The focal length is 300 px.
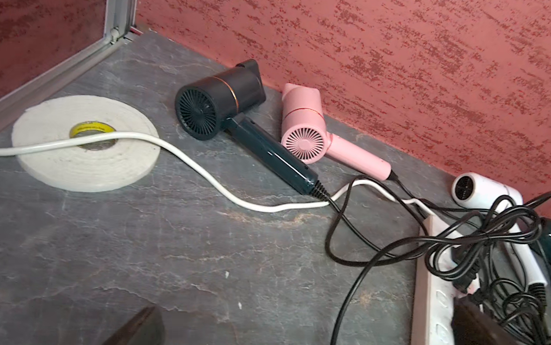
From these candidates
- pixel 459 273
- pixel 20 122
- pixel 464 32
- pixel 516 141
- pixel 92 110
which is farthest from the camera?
pixel 516 141

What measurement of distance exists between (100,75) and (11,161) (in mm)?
157

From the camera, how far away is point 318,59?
1.799 ft

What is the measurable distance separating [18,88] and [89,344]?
33.2cm

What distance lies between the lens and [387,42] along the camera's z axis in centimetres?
50.7

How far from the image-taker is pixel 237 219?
336mm

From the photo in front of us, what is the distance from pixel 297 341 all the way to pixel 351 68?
0.445m

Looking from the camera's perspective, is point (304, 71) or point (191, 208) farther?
point (304, 71)

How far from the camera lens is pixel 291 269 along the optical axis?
32.1cm

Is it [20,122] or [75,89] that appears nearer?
[20,122]

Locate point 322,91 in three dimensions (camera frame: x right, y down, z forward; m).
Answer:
(0.098, -0.154, 0.587)

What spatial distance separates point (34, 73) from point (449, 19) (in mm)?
627

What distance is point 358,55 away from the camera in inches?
20.91

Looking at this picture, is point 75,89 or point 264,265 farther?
point 75,89

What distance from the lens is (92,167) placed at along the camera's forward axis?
302 millimetres

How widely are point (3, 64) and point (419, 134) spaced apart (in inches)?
26.46

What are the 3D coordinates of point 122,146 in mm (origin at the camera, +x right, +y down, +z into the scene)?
(-158, -26, 329)

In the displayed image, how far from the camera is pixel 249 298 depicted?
285 millimetres

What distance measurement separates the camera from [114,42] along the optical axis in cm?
53.0

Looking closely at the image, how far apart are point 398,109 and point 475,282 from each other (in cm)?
33.9

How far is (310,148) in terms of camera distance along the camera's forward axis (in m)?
0.421

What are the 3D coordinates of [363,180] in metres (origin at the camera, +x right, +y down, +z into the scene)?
(0.136, 0.011, 0.439)

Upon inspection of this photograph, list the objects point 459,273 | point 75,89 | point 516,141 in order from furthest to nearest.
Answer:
point 516,141
point 75,89
point 459,273
